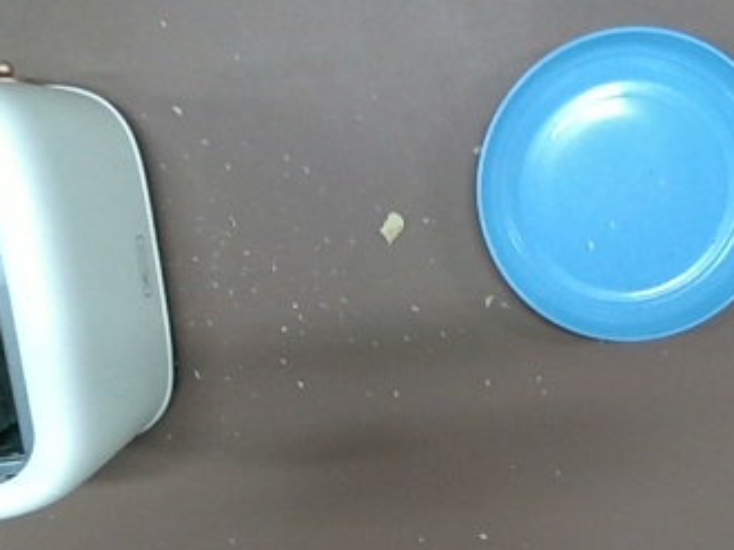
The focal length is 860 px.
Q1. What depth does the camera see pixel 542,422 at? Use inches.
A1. 22.9 in

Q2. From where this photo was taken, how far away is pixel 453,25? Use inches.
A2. 21.6 in

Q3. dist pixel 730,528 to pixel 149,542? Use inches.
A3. 16.1 in

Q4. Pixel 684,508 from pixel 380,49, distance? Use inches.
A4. 14.8 in

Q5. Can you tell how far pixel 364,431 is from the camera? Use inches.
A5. 23.3 in

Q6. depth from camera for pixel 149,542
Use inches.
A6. 24.2 in

